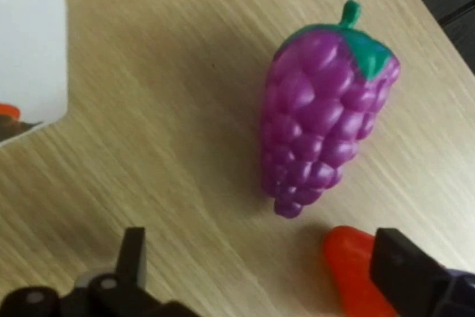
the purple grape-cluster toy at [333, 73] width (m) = 0.045
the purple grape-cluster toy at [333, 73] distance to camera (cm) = 15.0
